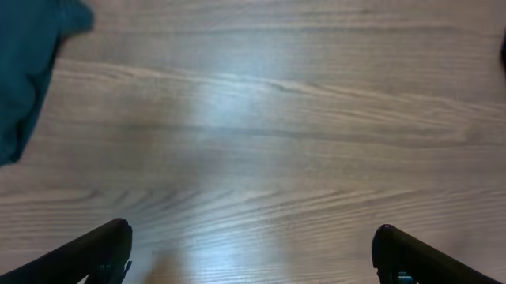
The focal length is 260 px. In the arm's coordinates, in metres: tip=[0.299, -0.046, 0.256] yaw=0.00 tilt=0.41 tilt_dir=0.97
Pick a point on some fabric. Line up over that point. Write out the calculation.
Fabric: pixel (37, 20)
Where the gripper would land: (206, 143)
Error right in the picture ≈ -0.174 m
Error up in the picture ≈ 0.135 m
Picture right, in the arm's axes = (cos(yaw), sin(yaw)) = (cos(0.00), sin(0.00)) = (1.000, 0.000)
Picture up, in the arm's axes = (-sin(yaw), cos(yaw)) = (0.000, 1.000)
Move = error right · picture right + error up · picture up = -0.174 · (1.000, 0.000) + 0.135 · (0.000, 1.000) = (-0.174, 0.135) m
New position = tip + move = (0.299, -0.046) + (-0.174, 0.135) = (0.125, 0.089) m
Length of the move = √((-0.174)² + 0.135²) = 0.220 m
Lined up before the move (within 0.02 m)? 0.220 ≥ 0.02, so no
